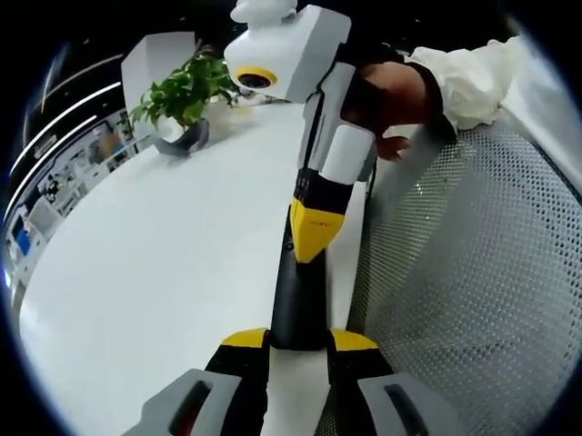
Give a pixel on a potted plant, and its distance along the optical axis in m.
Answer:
[182, 95], 0.357 m

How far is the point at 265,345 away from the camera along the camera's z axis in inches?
3.44

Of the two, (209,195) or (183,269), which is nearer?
(183,269)

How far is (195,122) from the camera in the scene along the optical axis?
43.4 centimetres

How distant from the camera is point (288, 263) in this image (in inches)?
5.62

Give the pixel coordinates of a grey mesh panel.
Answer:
(473,291)

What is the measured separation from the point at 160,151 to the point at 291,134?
0.36 meters

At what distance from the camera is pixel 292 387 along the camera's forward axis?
0.313ft

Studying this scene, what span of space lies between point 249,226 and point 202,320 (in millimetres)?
113

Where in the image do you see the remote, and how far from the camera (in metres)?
[297, 295], 0.127 metres

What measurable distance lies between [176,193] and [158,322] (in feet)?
0.79

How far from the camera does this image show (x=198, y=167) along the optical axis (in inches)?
13.99

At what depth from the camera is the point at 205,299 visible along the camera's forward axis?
0.14 meters

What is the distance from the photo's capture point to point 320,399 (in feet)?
0.29

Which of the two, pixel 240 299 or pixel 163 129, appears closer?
pixel 240 299

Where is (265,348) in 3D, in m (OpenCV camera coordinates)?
(-0.018, 0.058, 0.084)

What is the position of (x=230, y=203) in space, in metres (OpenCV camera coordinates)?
(-0.094, -0.040, 0.241)

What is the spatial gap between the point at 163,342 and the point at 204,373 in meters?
0.10

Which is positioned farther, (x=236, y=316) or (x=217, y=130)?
(x=217, y=130)

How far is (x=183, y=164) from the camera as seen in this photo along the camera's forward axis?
385 mm
